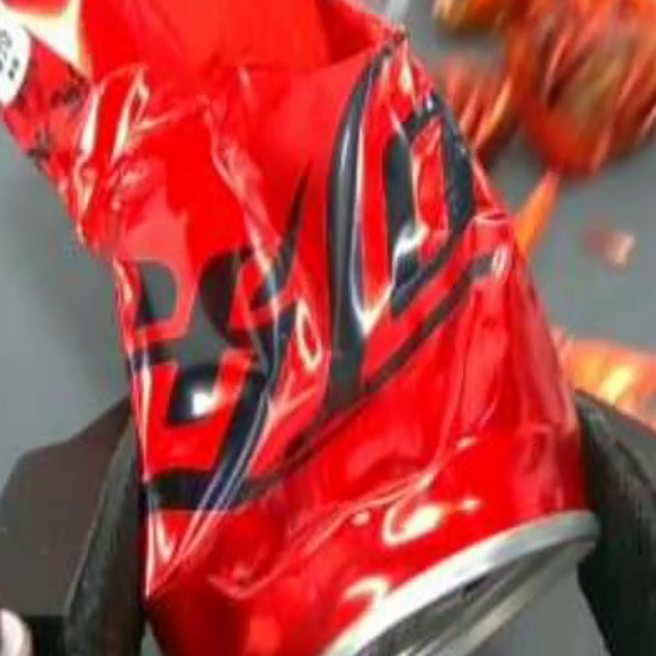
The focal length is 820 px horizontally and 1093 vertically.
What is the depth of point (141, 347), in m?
0.110
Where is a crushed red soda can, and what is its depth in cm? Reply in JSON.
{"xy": [355, 420], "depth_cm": 10.1}
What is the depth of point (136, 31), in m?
0.120
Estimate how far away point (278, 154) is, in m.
0.111
